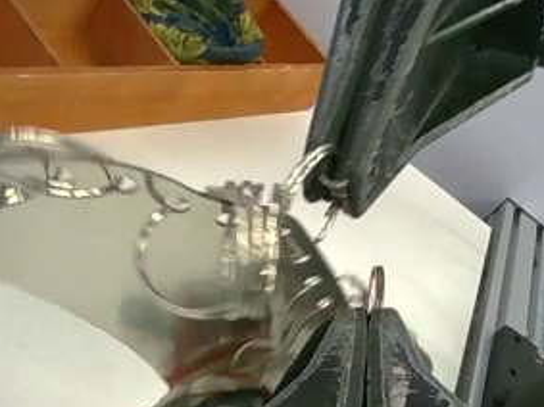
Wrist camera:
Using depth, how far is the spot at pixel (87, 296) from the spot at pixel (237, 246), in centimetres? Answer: About 3.4 centimetres.
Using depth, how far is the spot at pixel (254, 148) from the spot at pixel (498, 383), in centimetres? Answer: About 24.3 centimetres.
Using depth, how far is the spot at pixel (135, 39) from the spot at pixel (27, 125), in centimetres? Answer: About 10.4 centimetres.
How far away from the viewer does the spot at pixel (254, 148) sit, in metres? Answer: Around 0.563 metres.
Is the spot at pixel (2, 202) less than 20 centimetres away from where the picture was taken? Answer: yes
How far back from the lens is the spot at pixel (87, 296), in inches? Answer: Somewhere near 6.4 inches.
